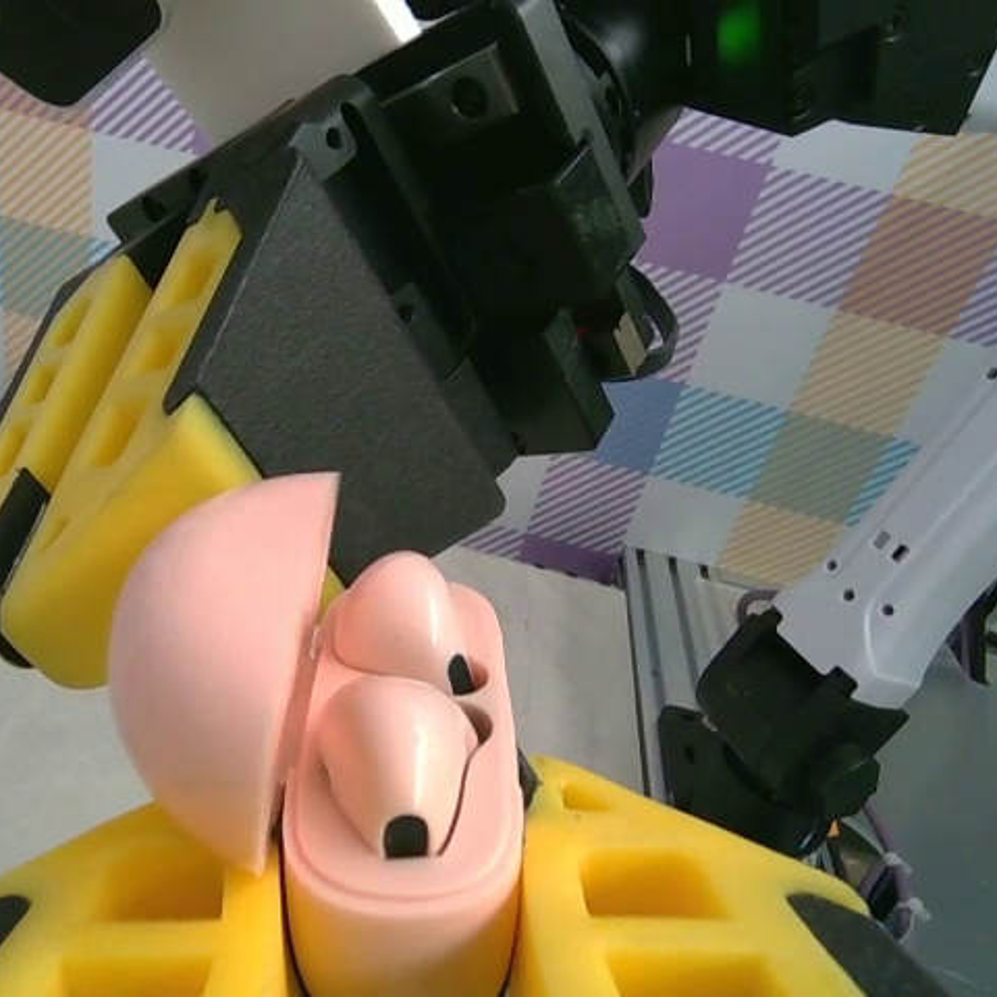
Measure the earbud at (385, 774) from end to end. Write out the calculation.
Physical size ~ 1.3 cm
Opposite edges: (365, 839), (414, 681)
Size in pixels = sqrt((414 - 365)**2 + (839 - 681)**2) = 165 px
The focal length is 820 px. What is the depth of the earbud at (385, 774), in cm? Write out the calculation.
Distance = focal length * physical size / size in pixels = 820 * 1.3 / 165 = 6.5 cm
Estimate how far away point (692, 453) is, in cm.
70.8
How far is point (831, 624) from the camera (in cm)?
38.6
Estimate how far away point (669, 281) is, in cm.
64.3
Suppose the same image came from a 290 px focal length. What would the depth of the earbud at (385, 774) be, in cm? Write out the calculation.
Distance = focal length * physical size / size in pixels = 290 * 1.3 / 165 = 2.3 cm
